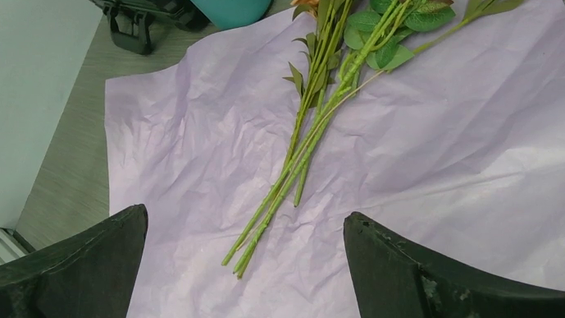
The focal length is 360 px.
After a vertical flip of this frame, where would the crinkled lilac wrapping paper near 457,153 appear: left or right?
right
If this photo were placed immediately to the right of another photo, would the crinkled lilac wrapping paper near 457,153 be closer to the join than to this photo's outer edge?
no
